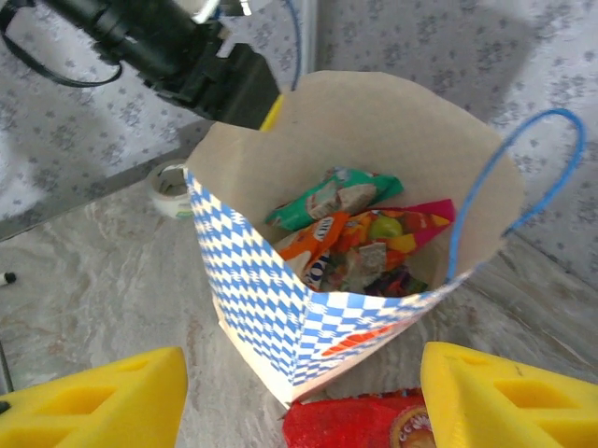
estimated depth of the spot at pixel <255, 148>:
41.9 centimetres.
more distant: the spot at pixel <378, 98> or the spot at pixel <386, 162>:
The spot at pixel <386, 162>.
depth of the spot at pixel <310, 59>:
81.2 centimetres.
camera-nearest of the spot at pixel <220, 300> and the spot at pixel <189, 363>:
The spot at pixel <220, 300>.
the spot at pixel <531, 50> distance to camera:
48.1 centimetres.
distance the spot at pixel <310, 59> to the spot at pixel <189, 363>:
66.9 centimetres.
